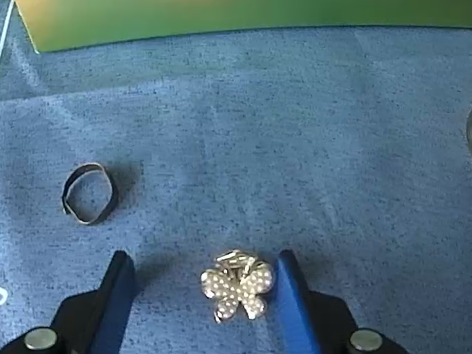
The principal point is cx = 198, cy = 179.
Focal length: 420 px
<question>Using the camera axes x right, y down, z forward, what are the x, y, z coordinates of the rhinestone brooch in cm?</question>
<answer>(1.1, 3.9, 12.1)</answer>
